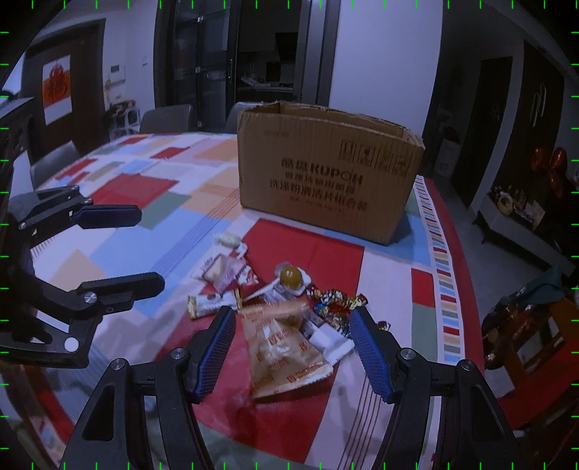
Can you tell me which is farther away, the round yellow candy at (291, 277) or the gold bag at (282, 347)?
The round yellow candy.

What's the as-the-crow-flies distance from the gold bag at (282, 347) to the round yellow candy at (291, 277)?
0.091m.

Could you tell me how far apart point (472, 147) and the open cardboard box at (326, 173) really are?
3.200m.

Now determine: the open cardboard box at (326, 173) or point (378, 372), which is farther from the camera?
The open cardboard box at (326, 173).

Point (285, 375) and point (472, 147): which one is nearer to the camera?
Point (285, 375).

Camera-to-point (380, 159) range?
0.224m.

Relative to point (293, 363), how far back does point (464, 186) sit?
2.075m.

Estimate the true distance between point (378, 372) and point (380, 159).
0.223m.

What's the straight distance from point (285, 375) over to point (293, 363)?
0.011m.

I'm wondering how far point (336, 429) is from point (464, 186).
3.211m.

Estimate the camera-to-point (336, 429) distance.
0.135m.

